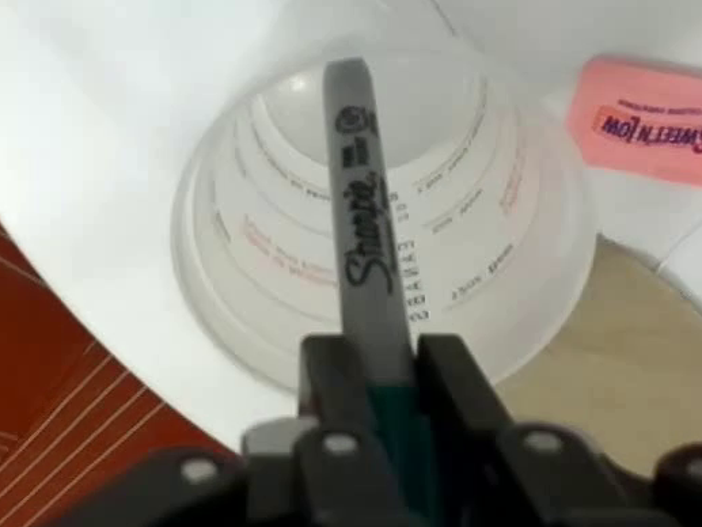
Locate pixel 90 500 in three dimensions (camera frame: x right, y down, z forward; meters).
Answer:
(-0.030, 0.027, 0.110)

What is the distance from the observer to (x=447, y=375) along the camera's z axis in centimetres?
15.4

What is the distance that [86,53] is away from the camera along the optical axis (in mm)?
314

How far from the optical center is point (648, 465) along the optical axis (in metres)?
0.396

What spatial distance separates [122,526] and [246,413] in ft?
0.933

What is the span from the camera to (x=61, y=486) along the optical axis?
2.454ft

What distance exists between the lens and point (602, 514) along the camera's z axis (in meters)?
0.110

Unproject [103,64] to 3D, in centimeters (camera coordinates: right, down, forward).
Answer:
(-8.0, -6.5, 31.6)

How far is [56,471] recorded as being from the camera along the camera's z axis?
74.0 cm

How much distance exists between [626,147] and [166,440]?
481 mm

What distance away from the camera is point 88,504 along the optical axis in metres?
0.110

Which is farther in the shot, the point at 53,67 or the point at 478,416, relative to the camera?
the point at 53,67

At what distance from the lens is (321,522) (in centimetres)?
10.3

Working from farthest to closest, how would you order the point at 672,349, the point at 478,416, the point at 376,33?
the point at 672,349 > the point at 376,33 > the point at 478,416

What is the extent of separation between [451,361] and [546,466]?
3.5 centimetres

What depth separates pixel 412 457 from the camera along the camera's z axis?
0.157m

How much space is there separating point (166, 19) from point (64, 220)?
0.082 meters

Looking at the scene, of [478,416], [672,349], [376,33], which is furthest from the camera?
[672,349]

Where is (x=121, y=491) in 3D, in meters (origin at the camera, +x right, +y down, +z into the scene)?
(-0.027, 0.027, 0.113)

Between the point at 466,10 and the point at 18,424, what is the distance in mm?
532

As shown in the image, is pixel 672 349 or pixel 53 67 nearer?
pixel 53 67

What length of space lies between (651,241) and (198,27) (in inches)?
6.54
